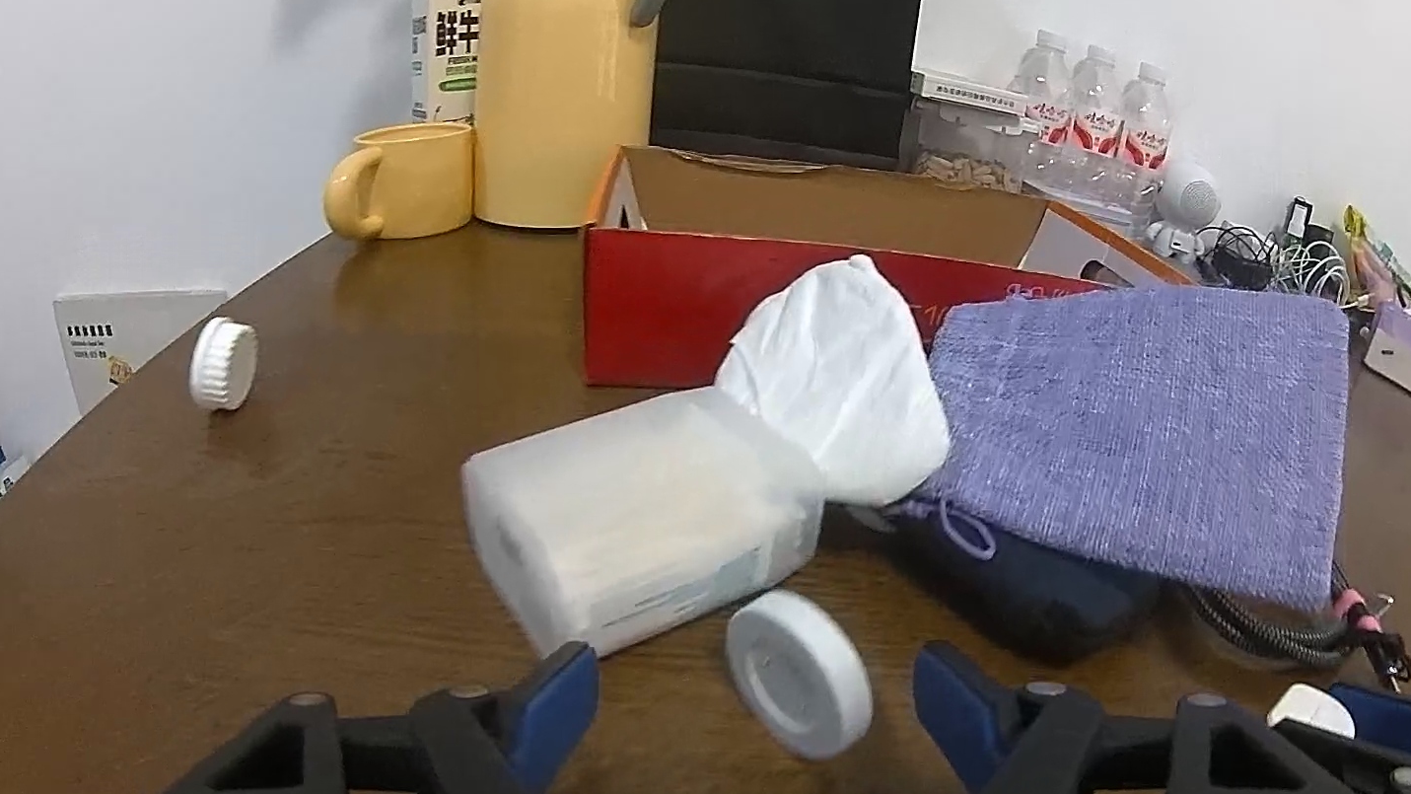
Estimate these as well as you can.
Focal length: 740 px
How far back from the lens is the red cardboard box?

About 0.279 metres

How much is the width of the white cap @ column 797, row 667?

About 0.039 metres

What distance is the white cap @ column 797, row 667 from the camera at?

About 0.156 metres

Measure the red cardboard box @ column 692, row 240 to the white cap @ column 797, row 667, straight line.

About 0.185 metres

